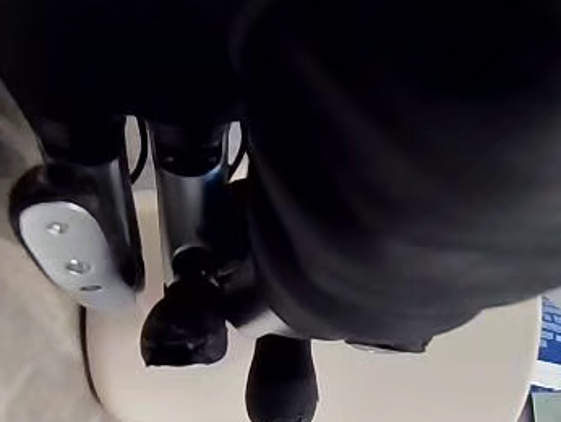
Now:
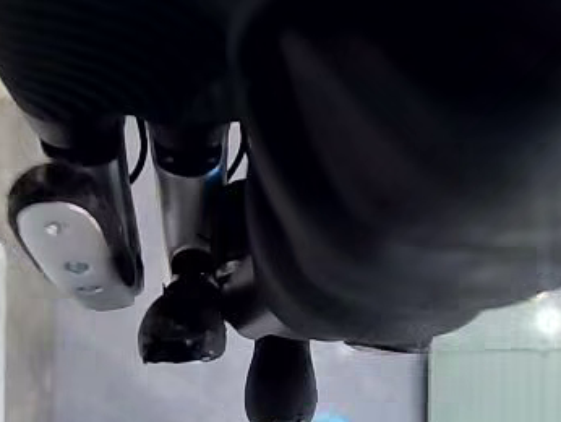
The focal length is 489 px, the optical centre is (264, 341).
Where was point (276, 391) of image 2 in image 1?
on the gripper
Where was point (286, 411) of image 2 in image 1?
on the gripper
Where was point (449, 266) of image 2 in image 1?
on the gripper
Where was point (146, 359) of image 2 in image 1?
on the gripper
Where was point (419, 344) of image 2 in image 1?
on the gripper
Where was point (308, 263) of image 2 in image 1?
on the gripper
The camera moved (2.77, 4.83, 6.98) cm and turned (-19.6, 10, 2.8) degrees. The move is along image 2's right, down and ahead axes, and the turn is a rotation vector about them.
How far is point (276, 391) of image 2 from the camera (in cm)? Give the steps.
Match in image 1: it moves with the camera, so can't triangulate
Depth ≈ 11.1 cm
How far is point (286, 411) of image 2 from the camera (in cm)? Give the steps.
Match in image 1: it moves with the camera, so can't triangulate
Depth ≈ 11.0 cm
